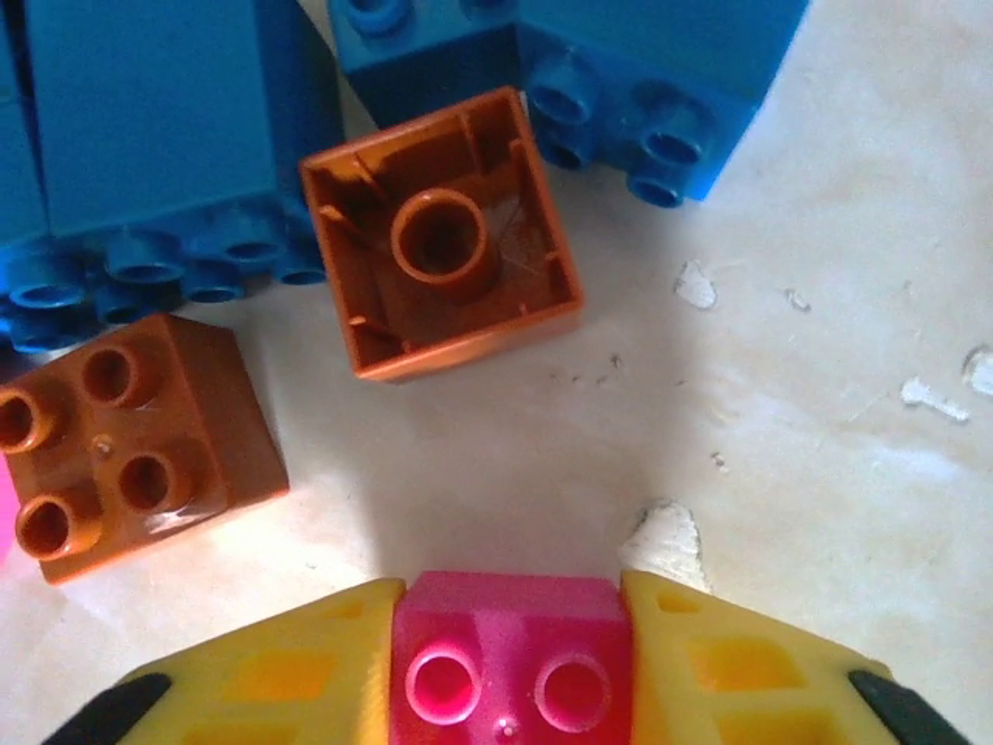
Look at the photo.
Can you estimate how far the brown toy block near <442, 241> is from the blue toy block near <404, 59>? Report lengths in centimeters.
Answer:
Approximately 2.6 cm
